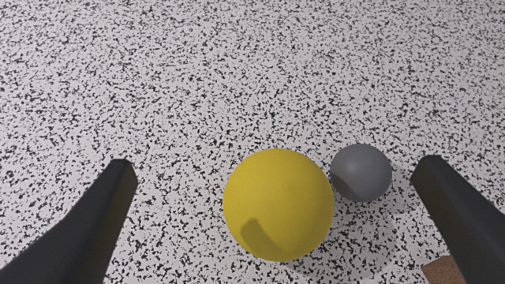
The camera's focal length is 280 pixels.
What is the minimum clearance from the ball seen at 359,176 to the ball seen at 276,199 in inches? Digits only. 0.5
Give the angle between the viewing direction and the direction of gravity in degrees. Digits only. 26
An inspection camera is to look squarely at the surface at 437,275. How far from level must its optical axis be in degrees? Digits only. 0
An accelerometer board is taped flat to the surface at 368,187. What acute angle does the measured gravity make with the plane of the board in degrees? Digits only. 43
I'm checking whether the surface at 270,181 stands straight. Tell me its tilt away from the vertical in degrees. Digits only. 79
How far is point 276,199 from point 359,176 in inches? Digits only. 2.6
